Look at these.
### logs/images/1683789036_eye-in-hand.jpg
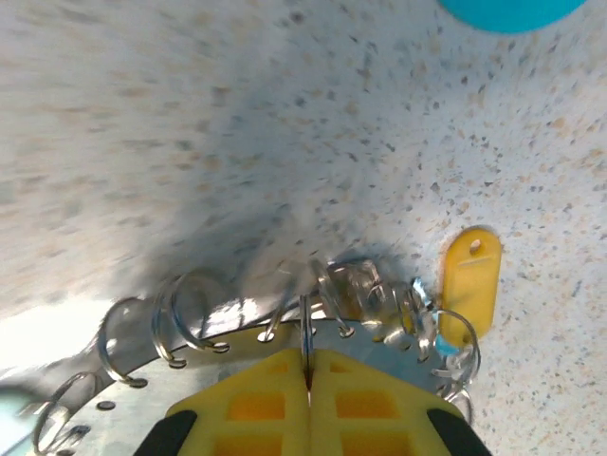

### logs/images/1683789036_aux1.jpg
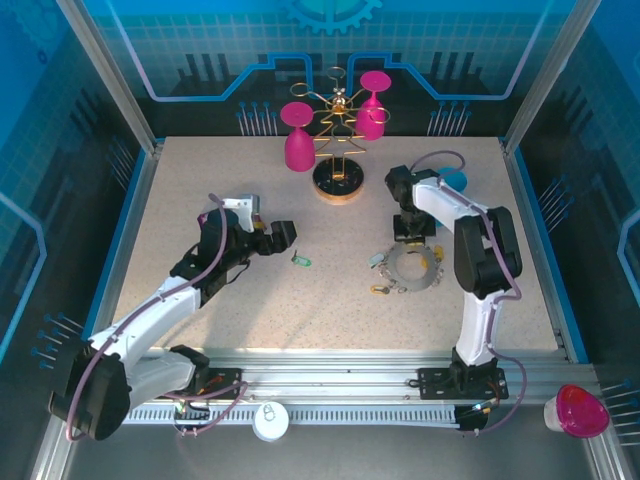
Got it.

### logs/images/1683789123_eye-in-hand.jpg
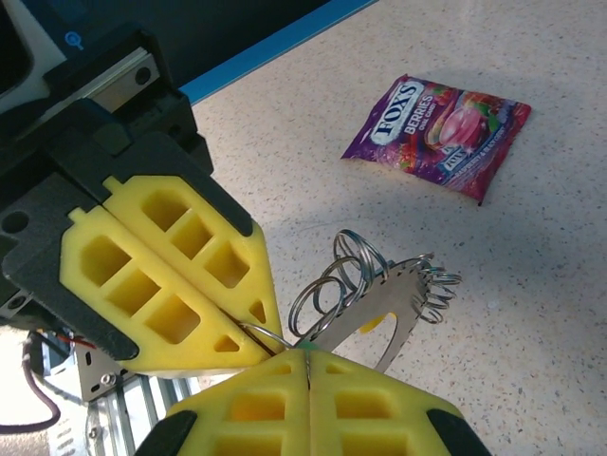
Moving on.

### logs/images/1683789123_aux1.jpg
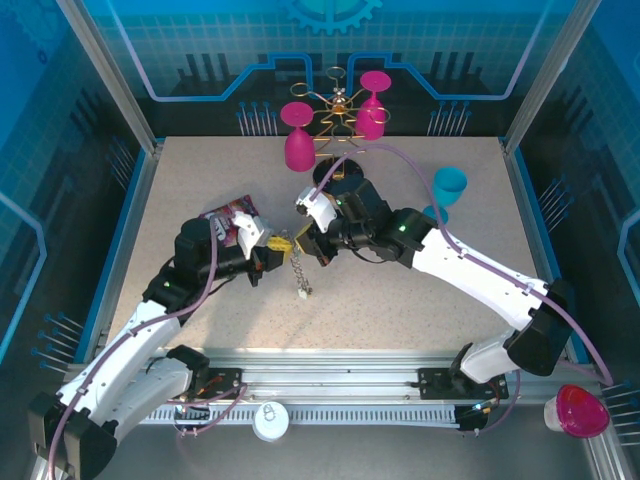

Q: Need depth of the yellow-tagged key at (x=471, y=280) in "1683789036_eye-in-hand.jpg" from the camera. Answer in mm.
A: From the lens, the yellow-tagged key at (x=471, y=280) in "1683789036_eye-in-hand.jpg" is about 136 millimeters away.
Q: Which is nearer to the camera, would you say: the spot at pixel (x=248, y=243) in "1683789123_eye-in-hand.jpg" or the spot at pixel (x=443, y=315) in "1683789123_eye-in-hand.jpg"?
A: Checking the spot at pixel (x=248, y=243) in "1683789123_eye-in-hand.jpg" against the spot at pixel (x=443, y=315) in "1683789123_eye-in-hand.jpg", the one with less depth is the spot at pixel (x=248, y=243) in "1683789123_eye-in-hand.jpg".
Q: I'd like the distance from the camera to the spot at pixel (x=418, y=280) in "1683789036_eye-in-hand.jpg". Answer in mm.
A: From the look of it, the spot at pixel (x=418, y=280) in "1683789036_eye-in-hand.jpg" is 132 millimeters from the camera.
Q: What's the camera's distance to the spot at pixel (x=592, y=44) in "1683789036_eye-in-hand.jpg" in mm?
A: The estimated depth of the spot at pixel (x=592, y=44) in "1683789036_eye-in-hand.jpg" from the camera is 112 millimeters.
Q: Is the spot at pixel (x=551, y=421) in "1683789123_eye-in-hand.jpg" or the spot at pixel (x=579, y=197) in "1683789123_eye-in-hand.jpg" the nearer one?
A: In the comparison between the spot at pixel (x=551, y=421) in "1683789123_eye-in-hand.jpg" and the spot at pixel (x=579, y=197) in "1683789123_eye-in-hand.jpg", the closer to the camera is the spot at pixel (x=551, y=421) in "1683789123_eye-in-hand.jpg".
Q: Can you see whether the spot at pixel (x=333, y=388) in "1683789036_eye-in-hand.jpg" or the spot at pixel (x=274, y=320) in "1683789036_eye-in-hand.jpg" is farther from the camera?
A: Between the spot at pixel (x=274, y=320) in "1683789036_eye-in-hand.jpg" and the spot at pixel (x=333, y=388) in "1683789036_eye-in-hand.jpg", the one that lies farther from the camera is the spot at pixel (x=274, y=320) in "1683789036_eye-in-hand.jpg".
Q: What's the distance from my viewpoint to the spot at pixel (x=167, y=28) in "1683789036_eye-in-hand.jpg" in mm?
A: Seen from the camera, the spot at pixel (x=167, y=28) in "1683789036_eye-in-hand.jpg" lies at a depth of 87 millimeters.
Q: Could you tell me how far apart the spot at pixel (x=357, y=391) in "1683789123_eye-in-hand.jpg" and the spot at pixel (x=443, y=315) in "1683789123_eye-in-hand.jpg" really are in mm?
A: The spot at pixel (x=443, y=315) in "1683789123_eye-in-hand.jpg" lies at a distance from the spot at pixel (x=357, y=391) in "1683789123_eye-in-hand.jpg" of about 297 millimeters.
